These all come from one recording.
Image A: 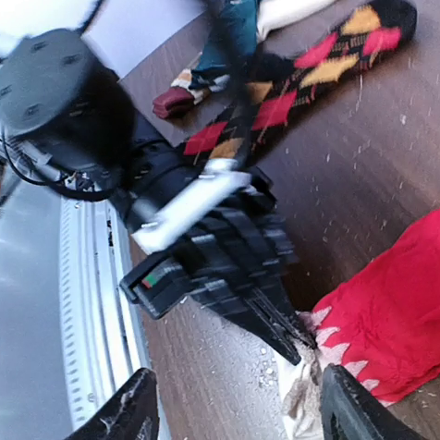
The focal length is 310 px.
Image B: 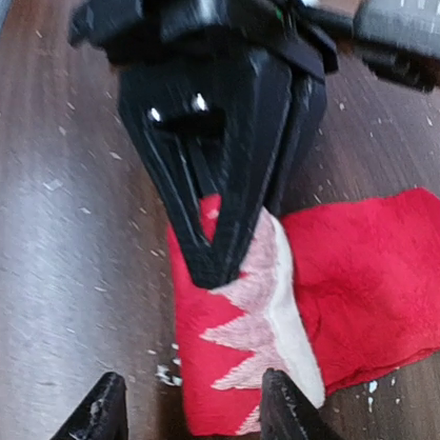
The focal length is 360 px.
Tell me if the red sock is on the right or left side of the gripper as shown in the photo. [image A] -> right
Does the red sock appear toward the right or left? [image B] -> right
